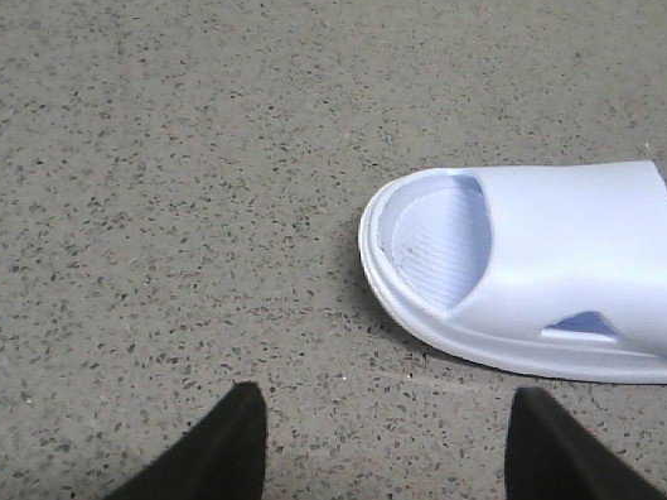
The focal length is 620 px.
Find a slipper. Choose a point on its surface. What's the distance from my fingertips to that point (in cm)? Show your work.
Where the fingertips would meet: at (390, 428), depth ≈ 11.6 cm
Slipper: at (573, 273), depth ≈ 23.1 cm
Ahead = object depth − fingertip depth = 23.1 − 11.6 = 11.5 cm
Right of the fingertips ≈ 6.7 cm
Down from the fingertips ≈ -2.5 cm
Total distance = √(ahead² + right² + down²) = √(11.5² + 6.7² + (-2.5)²) = 13.5 cm
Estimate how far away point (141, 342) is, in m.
0.226
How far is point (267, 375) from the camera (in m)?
0.230
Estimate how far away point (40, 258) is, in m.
0.236
